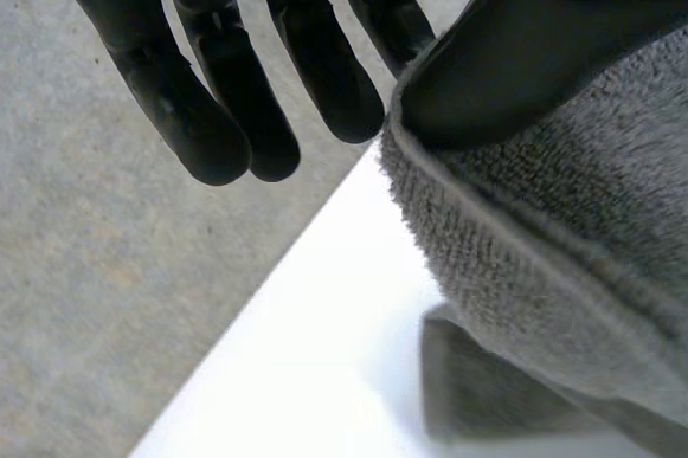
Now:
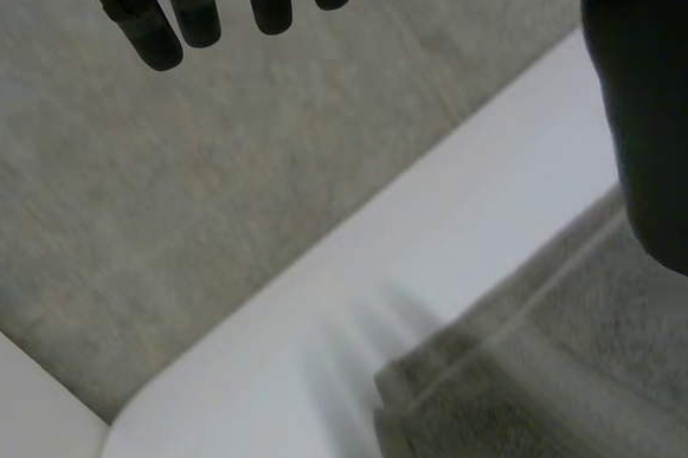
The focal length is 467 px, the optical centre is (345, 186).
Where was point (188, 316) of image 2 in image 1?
[142, 399]
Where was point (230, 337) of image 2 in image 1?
[187, 413]
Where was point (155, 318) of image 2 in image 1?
[109, 411]
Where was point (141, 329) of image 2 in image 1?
[98, 425]
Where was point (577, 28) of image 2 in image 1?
hidden
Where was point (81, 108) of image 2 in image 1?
out of view
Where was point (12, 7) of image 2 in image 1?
out of view
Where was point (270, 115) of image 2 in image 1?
[176, 193]
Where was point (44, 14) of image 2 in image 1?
out of view
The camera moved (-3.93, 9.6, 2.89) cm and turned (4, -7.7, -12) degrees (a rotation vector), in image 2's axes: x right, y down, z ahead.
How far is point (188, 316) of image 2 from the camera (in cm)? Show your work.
Match in image 1: (142, 399)
Lens distortion: small
With the camera's turn undone = (142, 399) rotated by (-4, 7.7, 12) degrees = (166, 387)
Disparity in y = 387 − 316 = 71 px
Pixels from centre = 387 − 186 = 201 px
Depth = (focal length × move down − pixels from centre × move ahead) / disparity = (467 × 9.6 − 201 × 2.89) / 71 = (4483.2 − 580.89) / 71 = 3902.31 / 71 = 55.0 cm
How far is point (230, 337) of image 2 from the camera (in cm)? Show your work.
Match in image 1: (187, 413)
Lens distortion: small
With the camera's turn undone = (187, 413) rotated by (-4, 7.7, 12) degrees = (204, 412)
Disparity in y = 412 − 337 = 75 px
Pixels from centre = 412 − 186 = 226 px
Depth = (focal length × move down − pixels from centre × move ahead) / disparity = (467 × 9.6 − 226 × 2.89) / 75 = (4483.2 − 653.14) / 75 = 3830.06 / 75 = 51.1 cm
